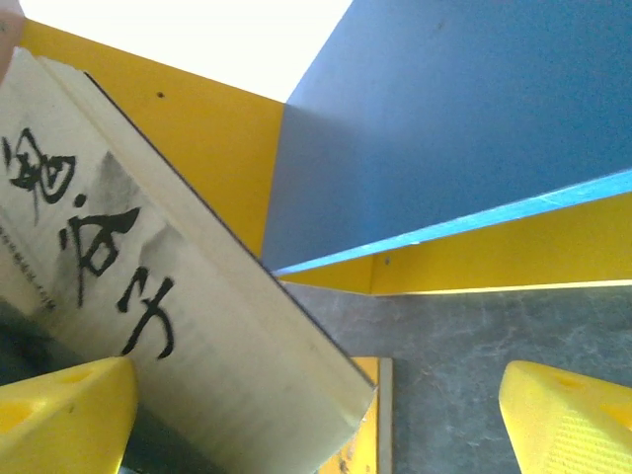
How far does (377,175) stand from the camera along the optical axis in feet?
0.649

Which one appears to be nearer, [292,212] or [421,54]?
[421,54]

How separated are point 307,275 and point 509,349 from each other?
0.208m

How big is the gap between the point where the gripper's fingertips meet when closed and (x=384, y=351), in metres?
0.337

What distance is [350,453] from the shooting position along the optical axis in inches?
15.90

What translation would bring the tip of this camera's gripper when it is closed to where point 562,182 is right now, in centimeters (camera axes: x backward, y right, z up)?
(-0.7, 6.3, 4.9)

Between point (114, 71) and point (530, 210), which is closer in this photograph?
point (530, 210)

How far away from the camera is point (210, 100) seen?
1.324 feet

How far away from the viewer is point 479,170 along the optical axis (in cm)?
13.0

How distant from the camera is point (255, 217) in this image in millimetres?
399

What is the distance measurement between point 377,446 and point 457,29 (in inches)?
13.90

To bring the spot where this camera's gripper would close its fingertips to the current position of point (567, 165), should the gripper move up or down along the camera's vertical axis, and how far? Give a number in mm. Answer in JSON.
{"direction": "up", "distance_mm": 53}

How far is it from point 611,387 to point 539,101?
3.09 inches

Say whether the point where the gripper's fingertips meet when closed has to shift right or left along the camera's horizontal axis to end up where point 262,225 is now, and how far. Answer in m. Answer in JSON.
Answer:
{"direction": "left", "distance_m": 0.060}

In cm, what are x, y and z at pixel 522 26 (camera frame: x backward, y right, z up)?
(-12.4, 6.6, 6.7)

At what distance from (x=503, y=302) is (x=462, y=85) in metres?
0.191

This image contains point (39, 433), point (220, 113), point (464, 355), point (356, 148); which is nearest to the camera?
point (39, 433)

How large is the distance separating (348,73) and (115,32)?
580 millimetres

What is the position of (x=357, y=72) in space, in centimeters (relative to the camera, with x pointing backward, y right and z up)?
(-24.9, 2.5, 10.4)

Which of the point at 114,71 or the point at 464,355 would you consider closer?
the point at 464,355

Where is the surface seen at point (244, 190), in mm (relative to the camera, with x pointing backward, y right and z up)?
(-400, -78, 45)

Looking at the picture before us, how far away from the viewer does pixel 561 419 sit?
0.072m

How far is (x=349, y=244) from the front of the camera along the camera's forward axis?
0.211m

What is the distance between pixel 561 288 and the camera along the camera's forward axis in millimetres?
243

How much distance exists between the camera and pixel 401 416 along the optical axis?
365mm

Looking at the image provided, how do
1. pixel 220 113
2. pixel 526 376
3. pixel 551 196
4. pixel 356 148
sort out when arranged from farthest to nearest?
pixel 220 113 → pixel 356 148 → pixel 551 196 → pixel 526 376

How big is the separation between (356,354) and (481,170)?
0.372m
